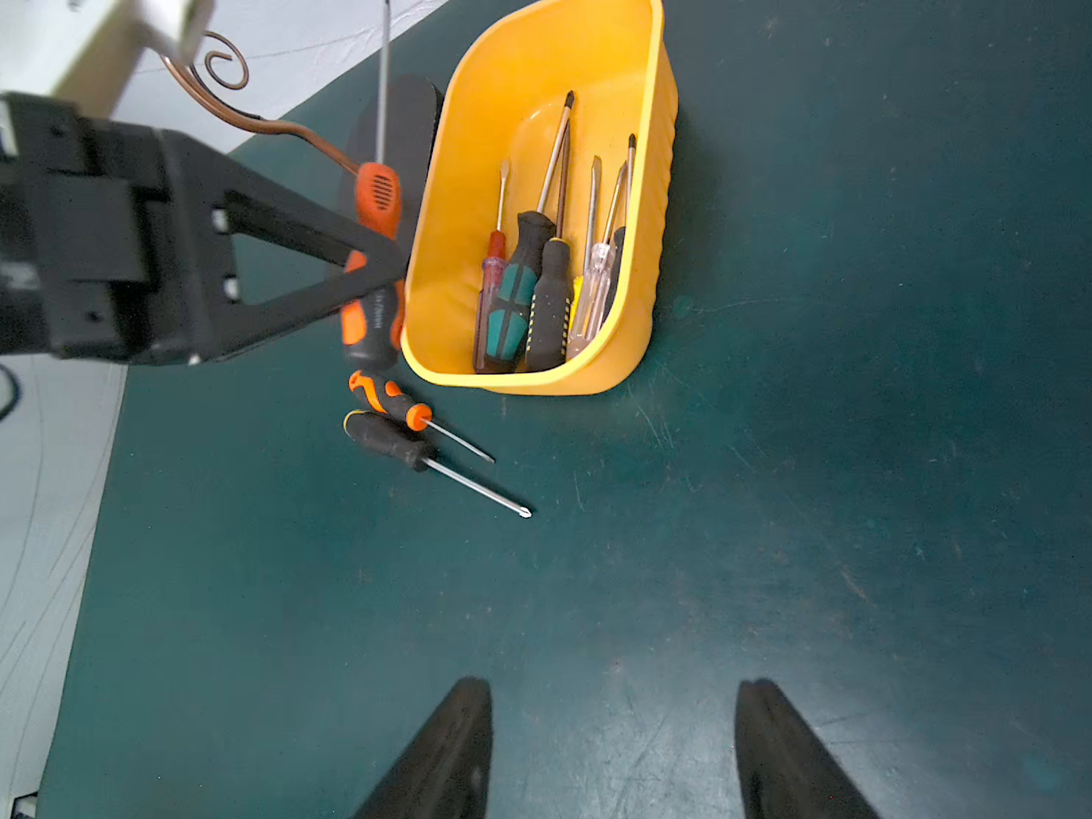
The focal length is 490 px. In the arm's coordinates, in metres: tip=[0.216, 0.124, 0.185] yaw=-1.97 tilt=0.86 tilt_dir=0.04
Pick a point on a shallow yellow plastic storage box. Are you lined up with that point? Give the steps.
Shallow yellow plastic storage box: at (589, 47)
Going straight down, the gripper lands at: (750, 640)
Offset right in the picture ≈ -0.075 m
Offset up in the picture ≈ 0.374 m
Picture right, in the arm's axes = (cos(yaw), sin(yaw)) = (cos(-1.97), sin(-1.97)) = (-0.389, -0.921)
Picture up, in the arm's axes = (-sin(yaw), cos(yaw)) = (0.921, -0.389)
Move = offset right × picture right + offset up × picture up = -0.075 × (-0.389, -0.921) + 0.374 × (0.921, -0.389) = (0.374, -0.076) m
Target = tip + move = (0.216, 0.124) + (0.374, -0.076) = (0.590, 0.048) m
Distance to move = √(0.374² + (-0.076)²) = 0.382 m
Lined up (within 0.02 m)? 0.382 ≥ 0.02, so no
